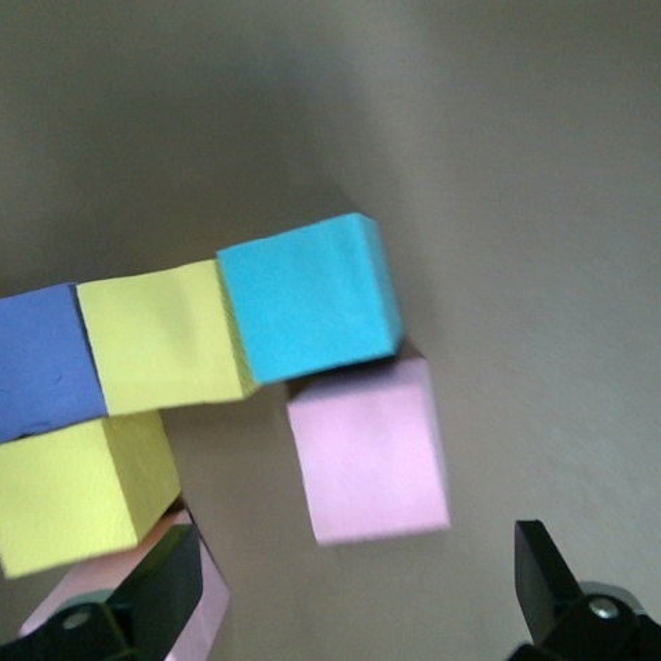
<question>The yellow cube at (167, 336) sideways from the fingers: how far? Reply in plain English.</question>
<answer>Seen from the wrist camera, the yellow cube at (167, 336) is offset from the fingertips by 0.082 meters to the left.</answer>
<question>Is there a pink cube in view? (yes/no)</question>
<answer>Yes.</answer>
<question>Which direction and how far sideways to align the fingertips with the light blue cube at (311, 296)? Reply in plain English.</question>
<answer>The off-center distance of the light blue cube at (311, 296) from the gripper centerline is 0.021 meters to the left.</answer>
<question>is there a dark blue-purple cube here
(yes/no)</question>
<answer>Yes.</answer>
